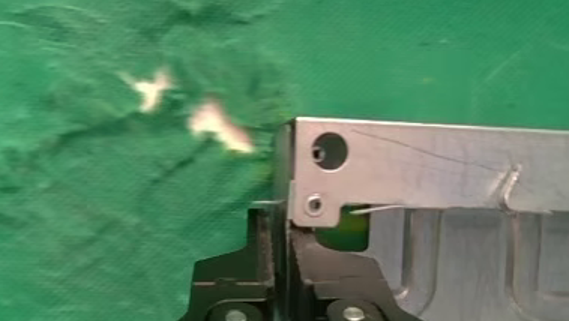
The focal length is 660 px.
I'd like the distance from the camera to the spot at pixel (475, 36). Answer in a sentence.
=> From the lens, the spot at pixel (475, 36) is about 188 millimeters away.
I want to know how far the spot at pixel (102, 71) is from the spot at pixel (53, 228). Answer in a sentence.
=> Measured in 3D, the distance from the spot at pixel (102, 71) to the spot at pixel (53, 228) is 42 millimeters.
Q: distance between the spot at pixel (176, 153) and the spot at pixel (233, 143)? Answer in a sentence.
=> The segment joining the spot at pixel (176, 153) and the spot at pixel (233, 143) has a length of 15 millimeters.
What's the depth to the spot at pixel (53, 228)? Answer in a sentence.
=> In this image, the depth of the spot at pixel (53, 228) is roughly 163 millimeters.
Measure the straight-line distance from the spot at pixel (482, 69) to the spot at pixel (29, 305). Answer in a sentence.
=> The spot at pixel (29, 305) lies at a distance from the spot at pixel (482, 69) of about 137 millimeters.
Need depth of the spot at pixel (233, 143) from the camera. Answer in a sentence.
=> Judging by eye, the spot at pixel (233, 143) is 173 millimeters from the camera.
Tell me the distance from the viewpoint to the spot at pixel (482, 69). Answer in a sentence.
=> The distance between the lens and the spot at pixel (482, 69) is 187 millimeters.
